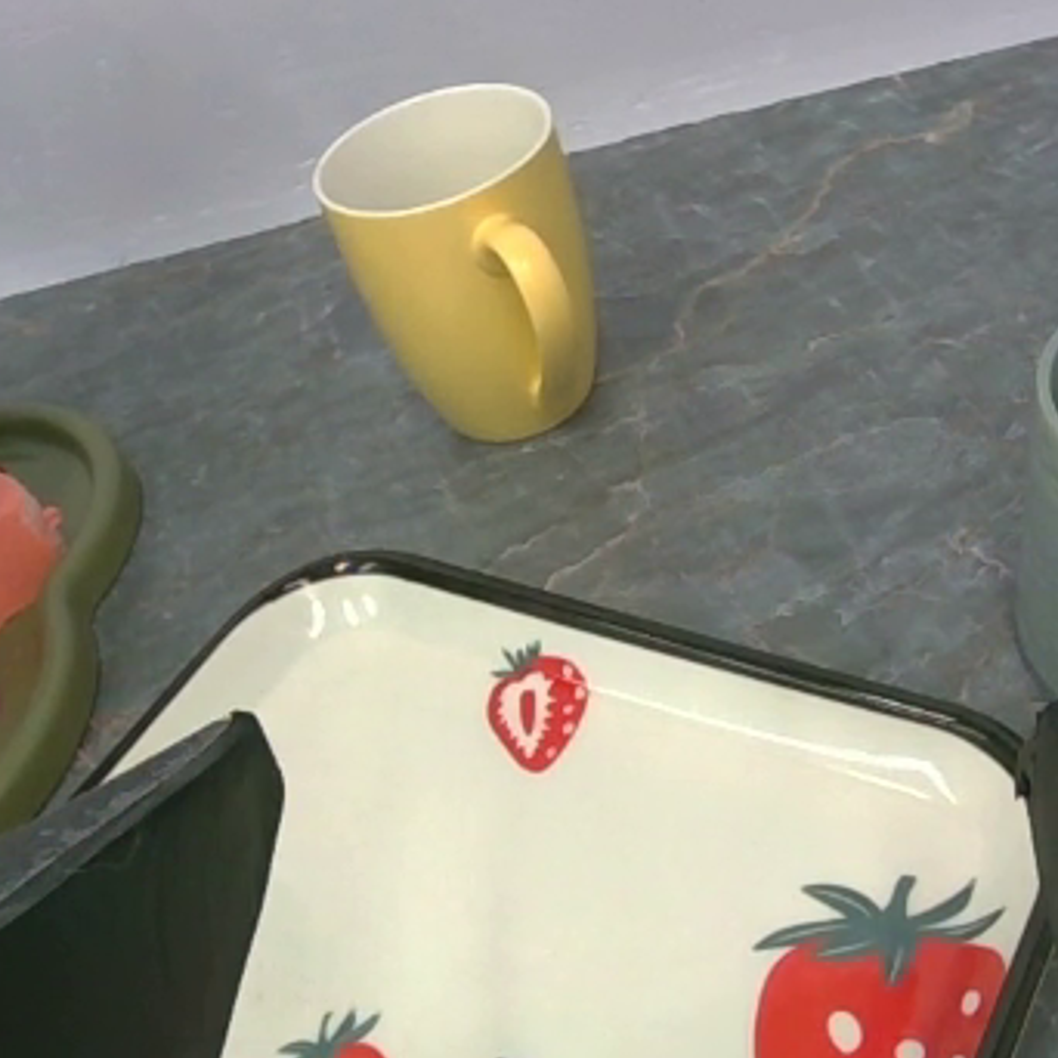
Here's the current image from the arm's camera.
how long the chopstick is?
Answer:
No chopstick in view, so I can't say.
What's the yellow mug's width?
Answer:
approximately 7.6 centimeters
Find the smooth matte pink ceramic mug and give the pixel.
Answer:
I can't see the smooth matte pink ceramic mug here.
